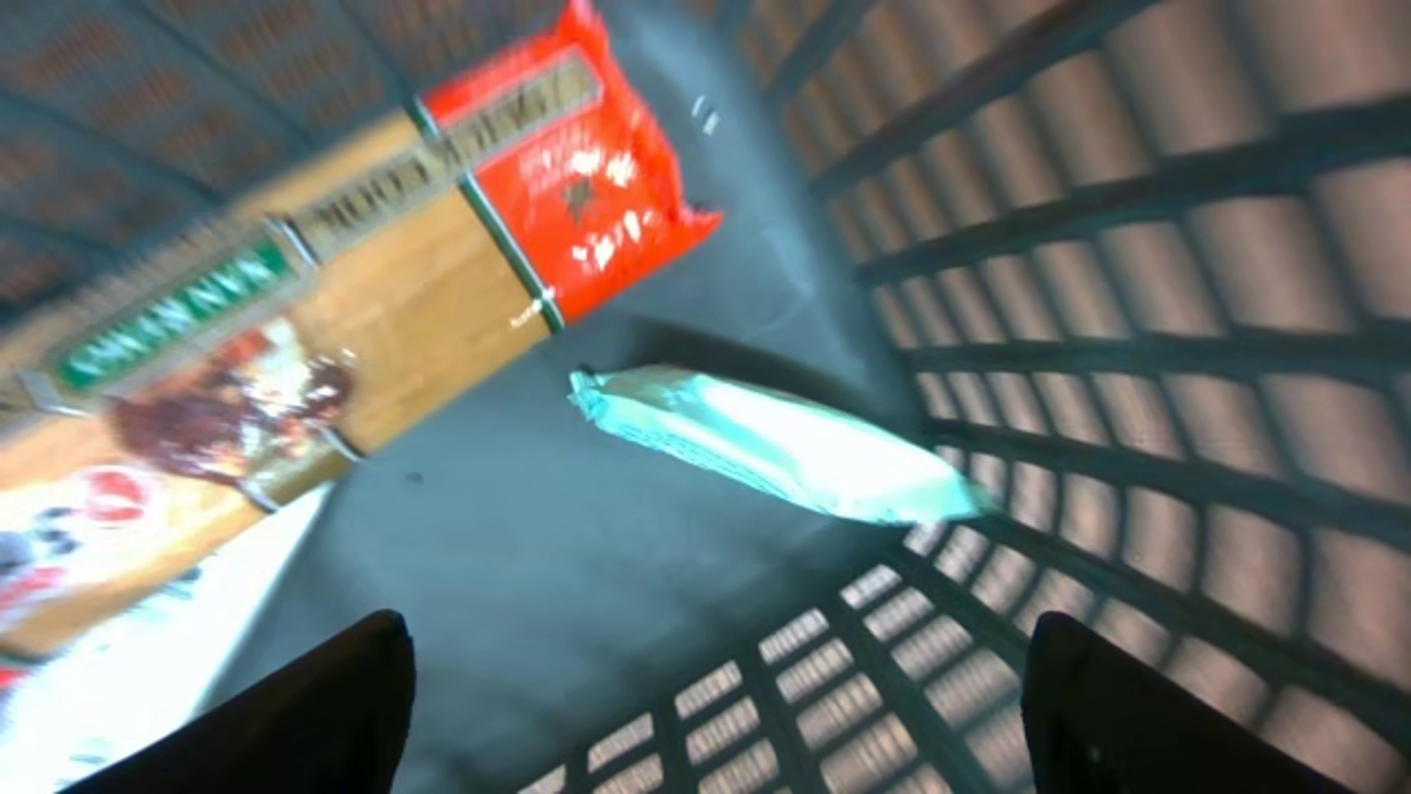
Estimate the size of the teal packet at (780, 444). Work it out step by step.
Actual size ≈ 15.1 cm
Edges: (575, 373), (977, 513)
Size in pixels = sqrt((977 - 575)^2 + (513 - 373)^2) = 426 px
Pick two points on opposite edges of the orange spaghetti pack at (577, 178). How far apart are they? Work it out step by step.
Actual size ≈ 8.4 cm
Edges: (501, 55), (639, 278)
Size in pixels = sqrt((639 - 501)^2 + (278 - 55)^2) = 262 px
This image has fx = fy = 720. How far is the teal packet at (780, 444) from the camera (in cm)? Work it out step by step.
Depth = focal length * actual size / size in pixels = 720 * 15.1 / 426 = 25.5 cm
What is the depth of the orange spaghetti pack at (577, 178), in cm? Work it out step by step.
Depth = focal length * actual size / size in pixels = 720 * 8.4 / 262 = 23.1 cm
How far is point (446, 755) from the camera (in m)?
0.272
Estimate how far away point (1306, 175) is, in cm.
11.2
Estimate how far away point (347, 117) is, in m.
0.219
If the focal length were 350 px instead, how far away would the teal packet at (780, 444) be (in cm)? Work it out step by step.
Depth = focal length * actual size / size in pixels = 350 * 15.1 / 426 = 12.4 cm
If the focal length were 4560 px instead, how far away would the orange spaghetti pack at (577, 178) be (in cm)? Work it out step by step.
Depth = focal length * actual size / size in pixels = 4560 * 8.4 / 262 = 146.2 cm
